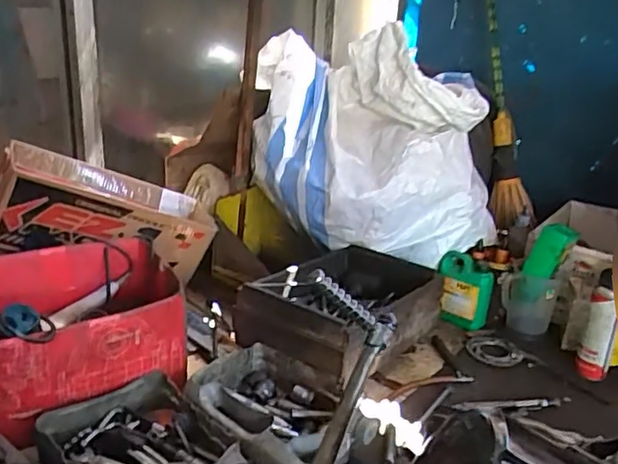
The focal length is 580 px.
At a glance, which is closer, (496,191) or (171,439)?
(171,439)

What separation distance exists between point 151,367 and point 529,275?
2.869ft

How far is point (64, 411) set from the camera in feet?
3.049

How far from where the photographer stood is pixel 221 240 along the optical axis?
4.872 feet

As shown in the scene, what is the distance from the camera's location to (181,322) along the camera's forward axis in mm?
1023

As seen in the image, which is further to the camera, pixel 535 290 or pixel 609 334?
pixel 535 290

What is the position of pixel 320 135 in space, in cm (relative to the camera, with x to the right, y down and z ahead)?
(2.8, -24.1, 143.3)

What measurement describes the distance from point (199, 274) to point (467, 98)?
2.847ft

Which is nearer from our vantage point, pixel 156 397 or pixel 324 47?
pixel 156 397

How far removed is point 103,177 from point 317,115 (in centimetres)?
56.6

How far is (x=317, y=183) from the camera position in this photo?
1.419 meters

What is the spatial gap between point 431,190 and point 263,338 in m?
0.562

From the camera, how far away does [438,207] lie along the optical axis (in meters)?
1.422

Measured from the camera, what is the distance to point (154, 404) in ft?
3.364

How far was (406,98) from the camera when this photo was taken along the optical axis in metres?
1.381

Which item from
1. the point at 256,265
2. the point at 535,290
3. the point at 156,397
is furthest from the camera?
the point at 256,265

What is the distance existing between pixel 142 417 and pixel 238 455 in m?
0.205

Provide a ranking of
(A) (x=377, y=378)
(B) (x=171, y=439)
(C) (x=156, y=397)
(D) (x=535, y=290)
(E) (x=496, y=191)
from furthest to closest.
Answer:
1. (E) (x=496, y=191)
2. (D) (x=535, y=290)
3. (A) (x=377, y=378)
4. (C) (x=156, y=397)
5. (B) (x=171, y=439)

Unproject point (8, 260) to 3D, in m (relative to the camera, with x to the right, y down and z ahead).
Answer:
(-0.579, 0.055, 1.113)

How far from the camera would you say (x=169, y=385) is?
102.1 cm

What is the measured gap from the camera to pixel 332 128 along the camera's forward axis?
4.707ft

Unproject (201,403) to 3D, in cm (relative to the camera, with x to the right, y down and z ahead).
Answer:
(-18.1, 29.0, 97.6)

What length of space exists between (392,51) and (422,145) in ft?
0.898
